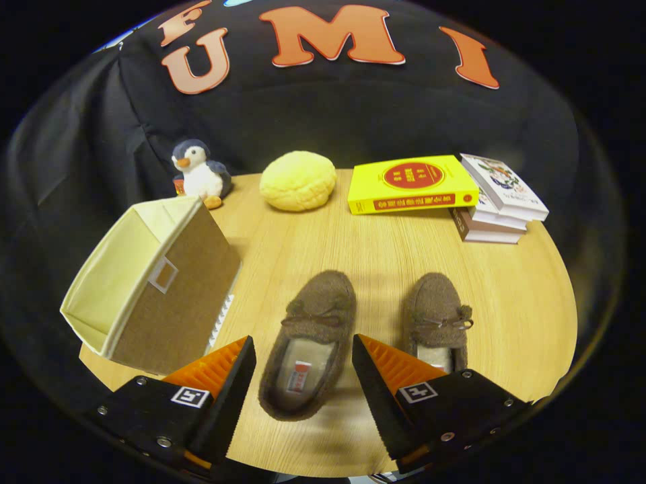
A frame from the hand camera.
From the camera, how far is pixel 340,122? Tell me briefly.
That's 55.0cm.
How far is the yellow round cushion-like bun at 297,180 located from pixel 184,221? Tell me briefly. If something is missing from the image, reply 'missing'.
Just about 24.1cm.
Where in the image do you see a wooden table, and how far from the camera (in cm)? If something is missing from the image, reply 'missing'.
377,248, 39.0cm
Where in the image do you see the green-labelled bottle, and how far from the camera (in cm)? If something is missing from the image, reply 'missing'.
missing
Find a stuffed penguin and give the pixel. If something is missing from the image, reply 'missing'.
200,173
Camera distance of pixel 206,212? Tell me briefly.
Estimated at 28.4cm.
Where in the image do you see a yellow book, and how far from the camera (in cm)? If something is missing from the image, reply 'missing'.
410,185, 40.8cm
